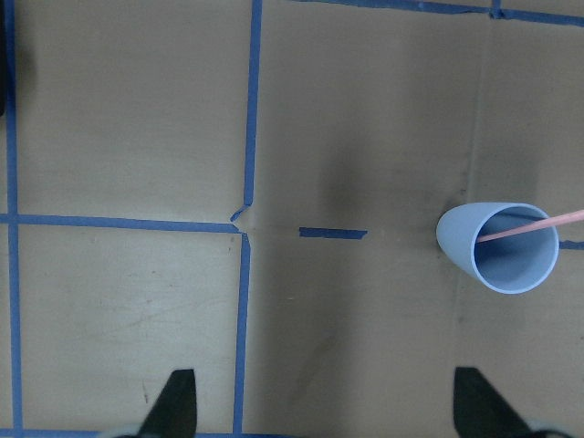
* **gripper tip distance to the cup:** 0.315 meters
